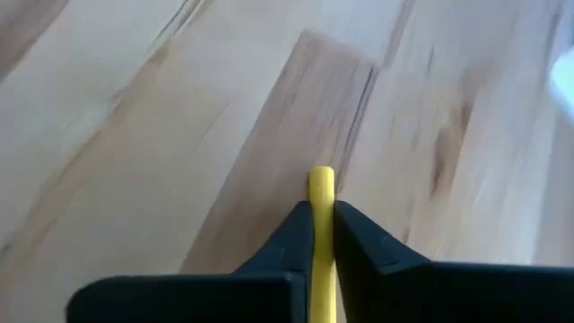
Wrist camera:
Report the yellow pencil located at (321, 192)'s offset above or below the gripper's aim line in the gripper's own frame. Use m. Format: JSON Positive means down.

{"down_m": -0.010}

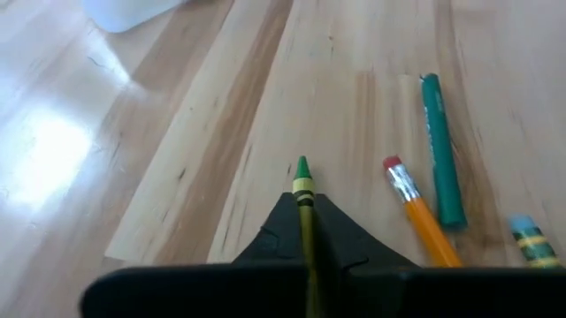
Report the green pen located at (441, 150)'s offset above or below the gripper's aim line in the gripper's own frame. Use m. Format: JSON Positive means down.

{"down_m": -0.025}

